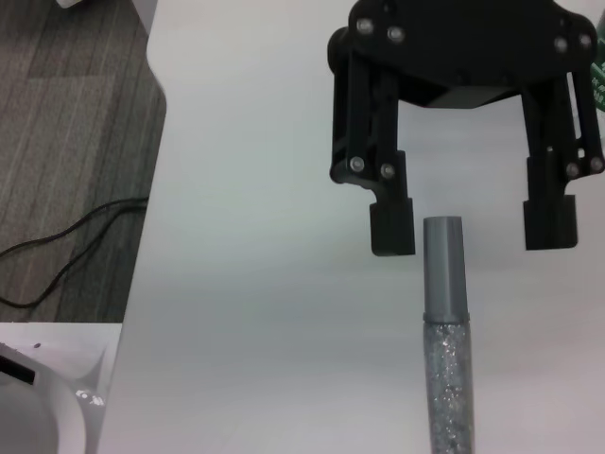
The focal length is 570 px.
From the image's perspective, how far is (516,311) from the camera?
1.004 feet

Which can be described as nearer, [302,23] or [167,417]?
[167,417]

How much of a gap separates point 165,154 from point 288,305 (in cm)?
13.7

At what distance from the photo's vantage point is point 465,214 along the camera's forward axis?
336 mm

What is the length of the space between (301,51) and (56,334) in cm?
63.9

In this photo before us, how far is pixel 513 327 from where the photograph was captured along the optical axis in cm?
30.2

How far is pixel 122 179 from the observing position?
1303mm

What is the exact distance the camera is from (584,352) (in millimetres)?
293

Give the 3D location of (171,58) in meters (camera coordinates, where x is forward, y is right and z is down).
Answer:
(0.418, -0.099, -0.124)

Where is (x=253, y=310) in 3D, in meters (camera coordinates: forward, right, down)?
(0.320, -0.031, 0.046)

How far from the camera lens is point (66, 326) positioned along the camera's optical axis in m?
0.86

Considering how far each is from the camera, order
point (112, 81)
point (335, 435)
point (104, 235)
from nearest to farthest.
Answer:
point (335, 435), point (104, 235), point (112, 81)

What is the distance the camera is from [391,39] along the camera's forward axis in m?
0.18

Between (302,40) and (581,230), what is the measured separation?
0.747 ft

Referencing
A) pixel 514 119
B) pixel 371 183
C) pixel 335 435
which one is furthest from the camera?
pixel 514 119

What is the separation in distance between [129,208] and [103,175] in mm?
119

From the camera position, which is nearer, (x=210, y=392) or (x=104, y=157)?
(x=210, y=392)

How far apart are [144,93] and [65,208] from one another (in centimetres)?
34.3

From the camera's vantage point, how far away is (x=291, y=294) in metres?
0.32

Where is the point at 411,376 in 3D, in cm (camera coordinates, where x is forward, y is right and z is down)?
(29.5, 5.3, 7.6)

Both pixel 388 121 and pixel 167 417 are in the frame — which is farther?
pixel 167 417

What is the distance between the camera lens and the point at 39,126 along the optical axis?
4.614 ft

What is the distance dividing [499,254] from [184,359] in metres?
0.18
